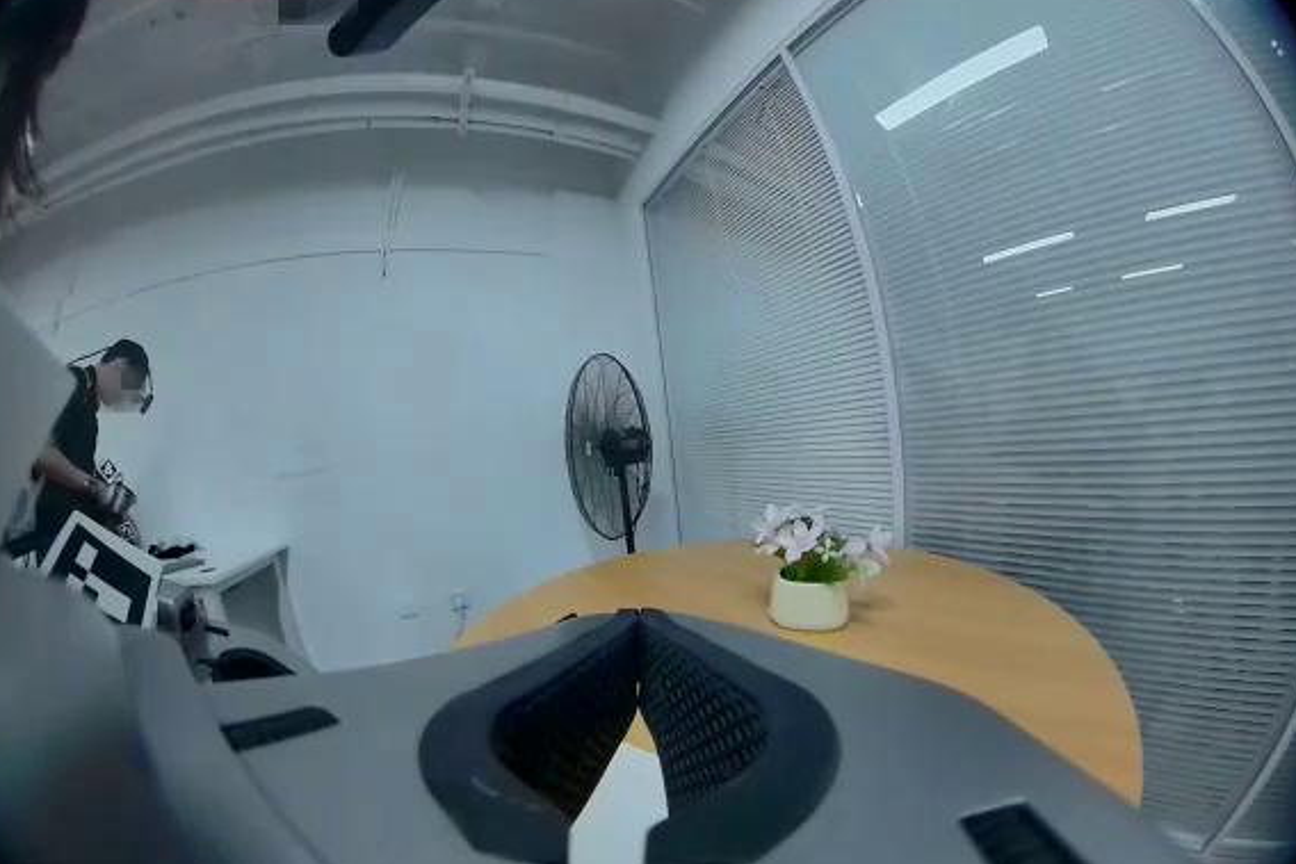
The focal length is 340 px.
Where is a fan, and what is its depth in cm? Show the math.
Position in the image: (610, 441)
Endpoints: (609, 356), (609, 539)
Apparent size = 539 - 356 = 183 px
Physical size ~ 80.6 cm
Distance = focal length * physical size / apparent size = 340 * 80.6 / 183 = 149.7 cm
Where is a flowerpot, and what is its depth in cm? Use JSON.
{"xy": [797, 605], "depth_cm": 46.5}
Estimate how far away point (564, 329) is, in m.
1.742
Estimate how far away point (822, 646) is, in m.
0.410
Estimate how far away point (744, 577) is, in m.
0.686
